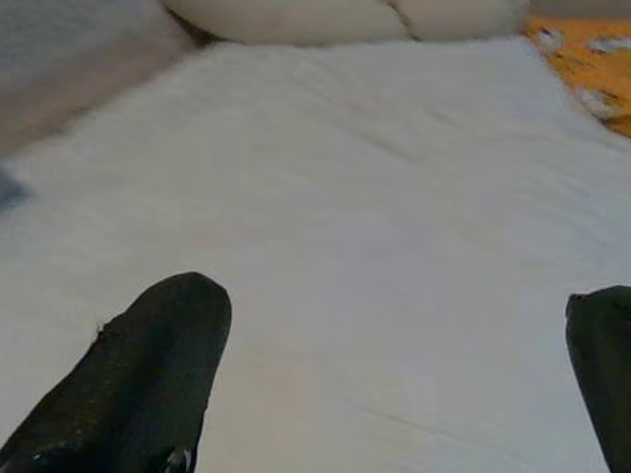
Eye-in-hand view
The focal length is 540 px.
How far from point x=71, y=246 is point x=199, y=306? Give it in centimetres.
46.4
Point x=411, y=195 or point x=199, y=306, which one's closer?
point x=199, y=306
Between point x=295, y=269 and point x=485, y=59, how far is it? Give it in centimetres.
68.2
